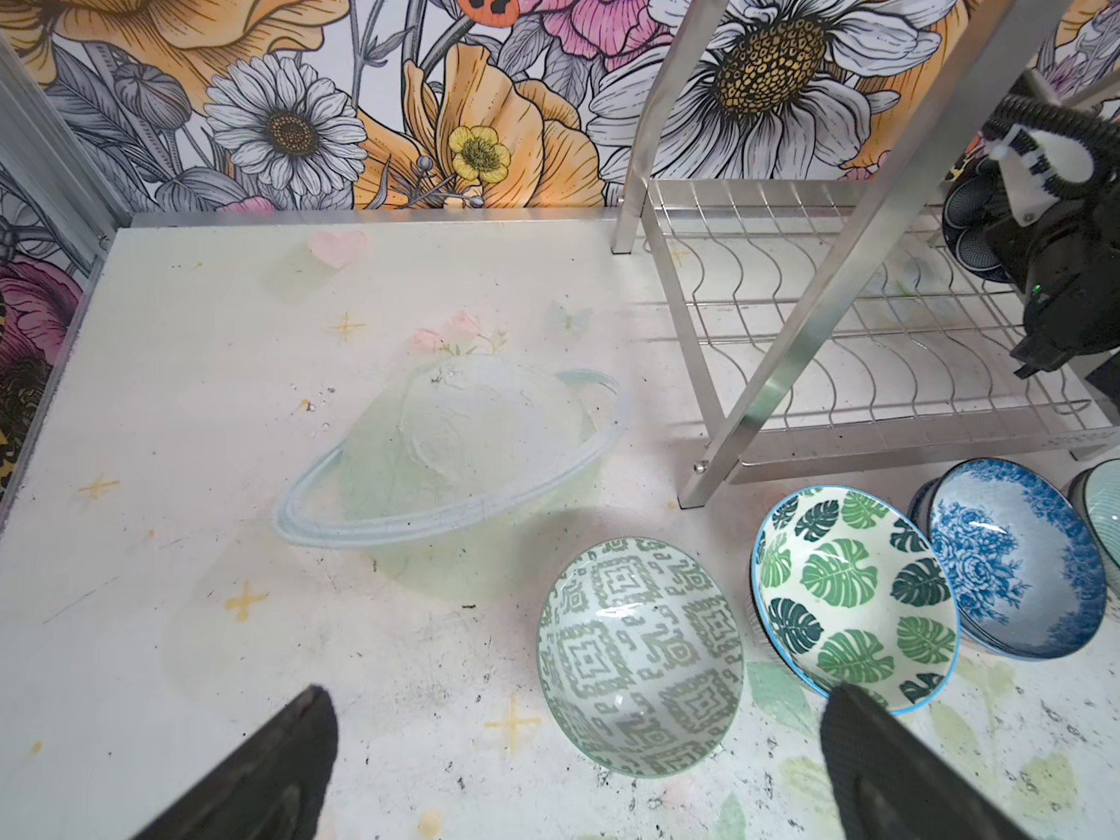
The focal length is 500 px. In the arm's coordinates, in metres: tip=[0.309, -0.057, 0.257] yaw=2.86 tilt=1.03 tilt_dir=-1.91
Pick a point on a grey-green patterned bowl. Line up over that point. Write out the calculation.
Grey-green patterned bowl: pixel (638, 637)
Spot straight below the gripper: (537, 759)
Offset right in the image ≈ 0.064 m
Offset up in the image ≈ 0.063 m
Image right, in the arm's axes = (cos(yaw), sin(yaw)) = (cos(2.86), sin(2.86)) = (-0.961, 0.278)
Image up, in the arm's axes = (-sin(yaw), cos(yaw)) = (-0.278, -0.961)
Move = offset right × image right + offset up × image up = 0.064 × (-0.961, 0.278) + 0.063 × (-0.278, -0.961) = (-0.079, -0.043) m
Target = tip + move = (0.309, -0.057) + (-0.079, -0.043) = (0.230, -0.100) m
Length of the move = √((-0.079)² + (-0.043)²) = 0.090 m
Lined up before moving (within 0.02 m)? 0.090 ≥ 0.02, so no
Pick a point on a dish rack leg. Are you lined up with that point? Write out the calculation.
Dish rack leg: pixel (1007, 29)
Spot straight below the gripper: (537, 759)
Offset right in the image ≈ 0.113 m
Offset up in the image ≈ 0.151 m
Image right, in the arm's axes = (cos(yaw), sin(yaw)) = (cos(2.86), sin(2.86)) = (-0.961, 0.278)
Image up, in the arm's axes = (-sin(yaw), cos(yaw)) = (-0.278, -0.961)
Move = offset right × image right + offset up × image up = 0.113 × (-0.961, 0.278) + 0.151 × (-0.278, -0.961) = (-0.151, -0.114) m
Target = tip + move = (0.309, -0.057) + (-0.151, -0.114) = (0.158, -0.171) m
Length of the move = √((-0.151)² + (-0.114)²) = 0.189 m
Lined up (within 0.02 m)? 0.189 ≥ 0.02, so no
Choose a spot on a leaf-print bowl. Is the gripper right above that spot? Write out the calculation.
Leaf-print bowl: pixel (848, 581)
Spot straight below the gripper: (537, 759)
Offset right in the image ≈ 0.208 m
Offset up in the image ≈ 0.095 m
Image right, in the arm's axes = (cos(yaw), sin(yaw)) = (cos(2.86), sin(2.86)) = (-0.961, 0.278)
Image up, in the arm's axes = (-sin(yaw), cos(yaw)) = (-0.278, -0.961)
Move = offset right × image right + offset up × image up = 0.208 × (-0.961, 0.278) + 0.095 × (-0.278, -0.961) = (-0.226, -0.033) m
Target = tip + move = (0.309, -0.057) + (-0.226, -0.033) = (0.083, -0.090) m
Length of the move = √((-0.226)² + (-0.033)²) = 0.228 m
Lined up (within 0.02 m)? 0.228 ≥ 0.02, so no
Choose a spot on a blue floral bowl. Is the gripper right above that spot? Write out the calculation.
Blue floral bowl: pixel (1017, 552)
Spot straight below the gripper: (537, 759)
Offset right in the image ≈ 0.338 m
Offset up in the image ≈ 0.116 m
Image right, in the arm's axes = (cos(yaw), sin(yaw)) = (cos(2.86), sin(2.86)) = (-0.961, 0.278)
Image up, in the arm's axes = (-sin(yaw), cos(yaw)) = (-0.278, -0.961)
Move = offset right × image right + offset up × image up = 0.338 × (-0.961, 0.278) + 0.116 × (-0.278, -0.961) = (-0.357, -0.018) m
Target = tip + move = (0.309, -0.057) + (-0.357, -0.018) = (-0.048, -0.075) m
Length of the move = √((-0.357)² + (-0.018)²) = 0.357 m
Lined up (within 0.02 m)? 0.357 ≥ 0.02, so no
